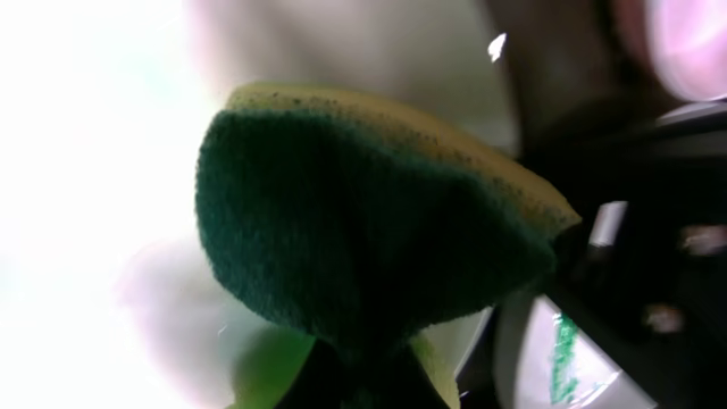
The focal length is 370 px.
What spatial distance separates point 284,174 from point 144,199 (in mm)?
31

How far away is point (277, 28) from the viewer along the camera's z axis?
8.0cm

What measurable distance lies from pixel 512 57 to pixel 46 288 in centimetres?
14.0

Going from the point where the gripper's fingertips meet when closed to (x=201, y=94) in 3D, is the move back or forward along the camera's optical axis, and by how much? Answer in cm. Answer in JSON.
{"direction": "back", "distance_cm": 1.8}

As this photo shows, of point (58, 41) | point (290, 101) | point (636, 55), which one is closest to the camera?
point (58, 41)

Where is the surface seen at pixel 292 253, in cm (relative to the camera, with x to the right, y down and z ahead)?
(-1.7, 1.1, 8.5)

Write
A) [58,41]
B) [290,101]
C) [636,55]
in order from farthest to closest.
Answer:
[636,55]
[290,101]
[58,41]

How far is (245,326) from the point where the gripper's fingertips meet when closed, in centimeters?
3.3

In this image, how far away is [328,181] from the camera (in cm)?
8.6

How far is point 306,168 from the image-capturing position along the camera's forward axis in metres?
0.09

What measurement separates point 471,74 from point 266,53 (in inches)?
2.50

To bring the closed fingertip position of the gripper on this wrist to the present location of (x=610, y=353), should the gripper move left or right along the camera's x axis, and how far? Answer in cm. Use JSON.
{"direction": "right", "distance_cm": 6.3}

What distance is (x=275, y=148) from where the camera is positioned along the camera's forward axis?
3.33 inches

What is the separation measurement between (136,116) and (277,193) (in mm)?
32

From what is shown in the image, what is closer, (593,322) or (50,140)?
(50,140)

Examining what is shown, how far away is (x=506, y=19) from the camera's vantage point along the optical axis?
112 millimetres

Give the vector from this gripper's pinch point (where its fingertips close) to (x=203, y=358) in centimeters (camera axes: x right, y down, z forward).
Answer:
(-4.3, 0.8, 0.5)

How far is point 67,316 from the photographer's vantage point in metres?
0.08

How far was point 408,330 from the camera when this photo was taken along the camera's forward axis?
82mm

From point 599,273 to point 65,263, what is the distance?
126 mm

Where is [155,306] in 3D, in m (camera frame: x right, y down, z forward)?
(-0.052, 0.025, 0.090)

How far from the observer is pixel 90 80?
6.9 centimetres

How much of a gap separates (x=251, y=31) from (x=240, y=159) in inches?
1.08

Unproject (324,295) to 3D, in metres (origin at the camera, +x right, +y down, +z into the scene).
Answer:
(-0.009, 0.021, 0.084)

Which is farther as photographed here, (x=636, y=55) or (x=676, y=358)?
(x=636, y=55)

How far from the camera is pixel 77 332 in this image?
85 millimetres
